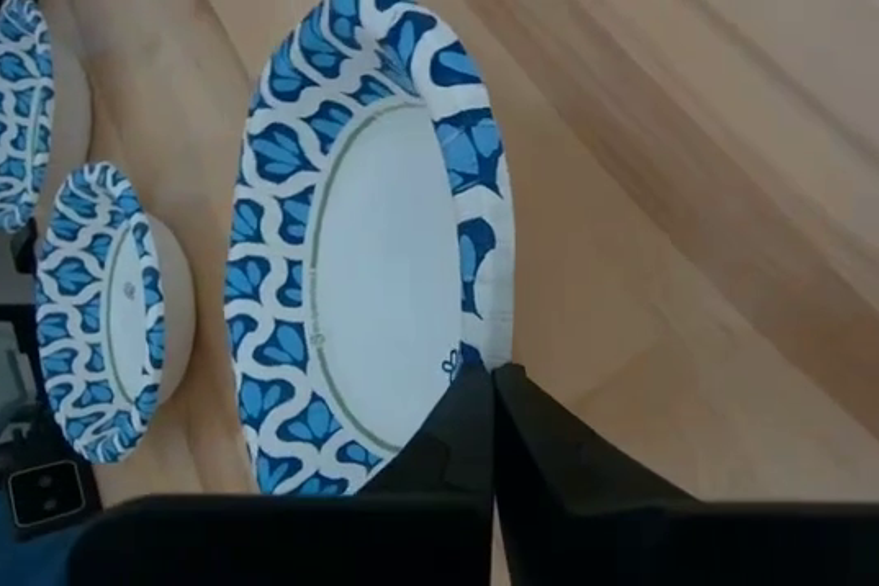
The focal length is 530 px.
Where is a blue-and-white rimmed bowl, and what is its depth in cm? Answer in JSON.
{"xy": [115, 288], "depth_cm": 38.5}
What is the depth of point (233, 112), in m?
0.300
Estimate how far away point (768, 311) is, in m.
0.145
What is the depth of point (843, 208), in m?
0.135
